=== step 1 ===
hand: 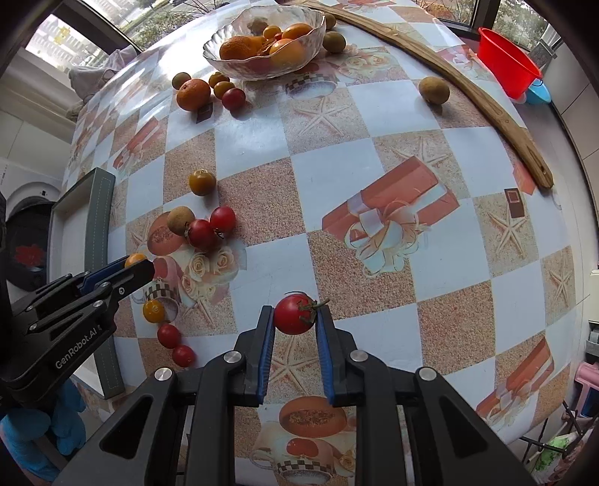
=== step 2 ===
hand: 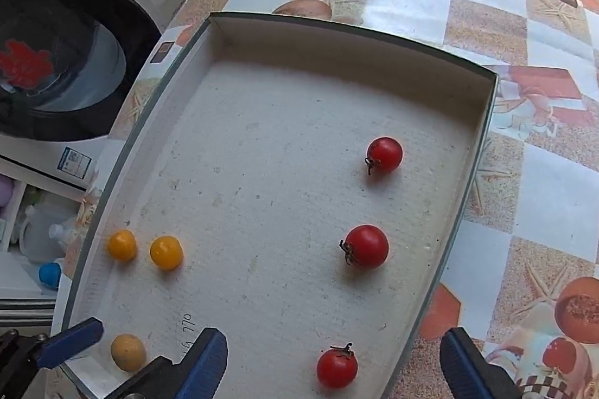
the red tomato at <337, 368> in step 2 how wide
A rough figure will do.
My estimate is 0.02 metres.
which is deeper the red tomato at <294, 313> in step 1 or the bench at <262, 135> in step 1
The bench is farther.
